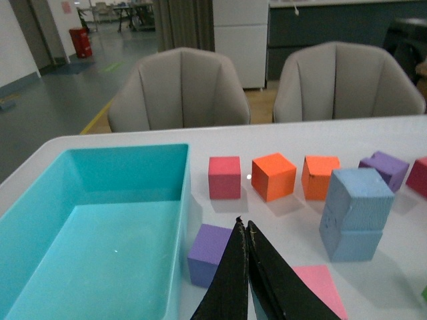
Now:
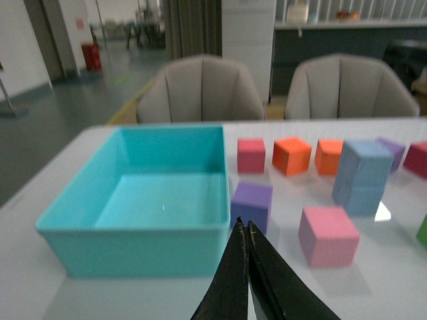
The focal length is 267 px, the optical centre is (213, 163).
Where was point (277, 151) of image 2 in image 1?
[256, 171]
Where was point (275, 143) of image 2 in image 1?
[254, 161]
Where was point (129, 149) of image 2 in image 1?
[82, 173]
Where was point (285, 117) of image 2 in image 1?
[273, 117]
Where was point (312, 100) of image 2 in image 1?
[305, 95]
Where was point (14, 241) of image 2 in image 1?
out of view
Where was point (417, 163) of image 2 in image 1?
[423, 182]
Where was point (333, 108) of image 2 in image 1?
[329, 104]
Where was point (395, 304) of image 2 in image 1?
out of view
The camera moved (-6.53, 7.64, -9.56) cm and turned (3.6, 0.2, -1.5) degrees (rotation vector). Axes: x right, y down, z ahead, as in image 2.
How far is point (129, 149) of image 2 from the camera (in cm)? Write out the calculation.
Same point in image 1: (82, 173)
Lens distortion: small
With the camera's turn undone = (82, 173) rotated by (-3.6, -0.2, 1.5) degrees = (80, 186)
Disparity in x = 80 − 129 = -49 px
Pixels from centre = 80 − 213 = -133 px
Depth = (focal length × move right − pixels from centre × move ahead) / disparity = (267 × (-6.53) − (-133) × (-9.56)) / (-49) = (-1743.51 − 1271.48) / (-49) = -3014.99 / (-49) = 61.5 cm
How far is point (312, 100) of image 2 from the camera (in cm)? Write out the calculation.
Same point in image 1: (305, 95)
Lens distortion: small
With the camera's turn undone = (305, 95) rotated by (-3.6, -0.2, 1.5) degrees = (304, 115)
Disparity in y = 115 − 100 = 15 px
Pixels from centre = 115 − 163 = -48 px
Depth = (focal length × move down − pixels from centre × move ahead) / disparity = (267 × 7.64 − (-48) × (-9.56)) / 15 = (2039.88 − 458.88) / 15 = 1581 / 15 = 105.4 cm
